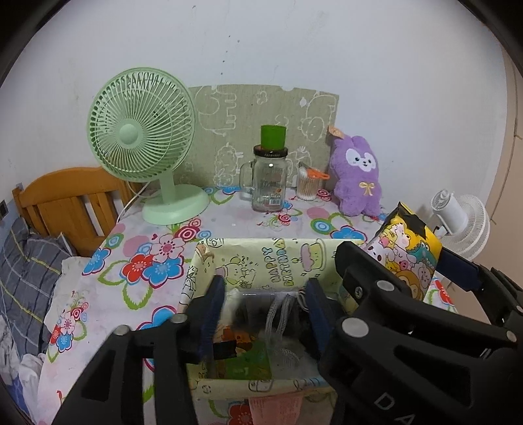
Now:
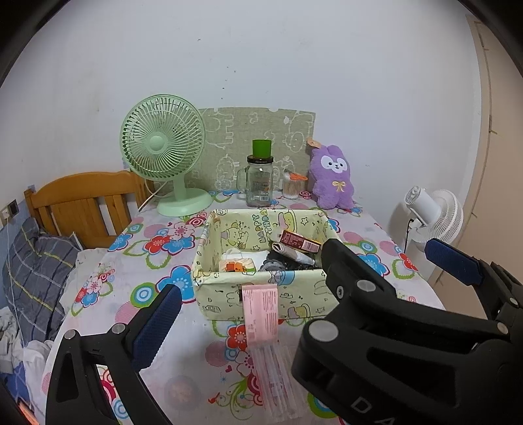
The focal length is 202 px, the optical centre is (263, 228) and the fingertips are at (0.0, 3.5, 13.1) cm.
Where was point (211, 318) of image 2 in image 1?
[207, 398]
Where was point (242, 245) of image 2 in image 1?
[247, 285]
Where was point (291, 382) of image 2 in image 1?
out of view
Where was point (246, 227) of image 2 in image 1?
[253, 263]
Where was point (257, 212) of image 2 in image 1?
[270, 243]
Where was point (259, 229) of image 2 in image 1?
[272, 265]
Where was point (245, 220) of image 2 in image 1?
[251, 255]
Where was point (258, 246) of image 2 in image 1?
[270, 286]
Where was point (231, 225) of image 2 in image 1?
[230, 260]
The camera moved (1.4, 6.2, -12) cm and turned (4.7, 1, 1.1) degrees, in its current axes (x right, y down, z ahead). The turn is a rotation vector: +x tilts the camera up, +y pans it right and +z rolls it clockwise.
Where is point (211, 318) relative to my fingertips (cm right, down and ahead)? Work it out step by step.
Same point in image 1: (207, 398)
Lens distortion: too large to triangulate
Depth by eye: about 25.6 cm
Right of the camera: about -7.3 cm
Down from the camera: about 12.7 cm
From the fingertips = (right, down, depth) - fingertips = (-7.3, 12.7, 25.6) - (0.0, 3.5, 13.1) = (-7.3, 9.2, 12.5) cm
Between the fingers? no
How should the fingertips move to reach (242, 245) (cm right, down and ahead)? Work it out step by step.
Same point in image 1: (247, 285)
Lens distortion: small
Corrected for the turn = (247, 285) rotated by (-4.7, -1, -1.1) degrees = (244, 304)
Parallax in y = 304 - 245 = 59 px
Pixels from centre = 304 - 228 = 76 px
Depth = (focal length * move down - pixels from centre * move ahead) / parallax = (202 * 6.2 - 76 * (-12)) / 59 = (1252.4 - (-912)) / 59 = 2164.4 / 59 = 36.7 cm
Right of the camera = (x - centre x) * depth / focal length = (242 - 263) * 36.7 / 202 = -3.8 cm
Down from the camera = (y - centre y) * depth / focal length = (245 - 228) * 36.7 / 202 = 3.1 cm
From the fingertips = (right, down, depth) - fingertips = (-3.8, 3.1, 36.7) - (0.0, 3.5, 13.1) = (-3.8, -0.4, 23.6) cm
Between the fingers? no
